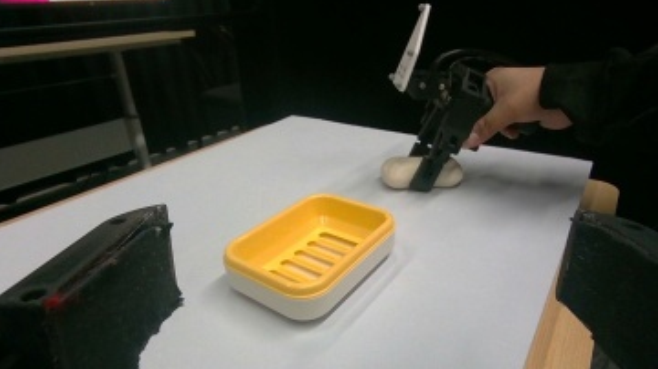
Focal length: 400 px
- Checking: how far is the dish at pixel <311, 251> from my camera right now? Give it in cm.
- approximately 33.9cm
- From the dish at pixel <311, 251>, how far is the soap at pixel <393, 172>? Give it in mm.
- approximately 165mm
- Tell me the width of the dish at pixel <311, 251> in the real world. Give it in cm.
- approximately 13.6cm
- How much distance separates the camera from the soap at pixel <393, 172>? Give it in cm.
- approximately 45.4cm
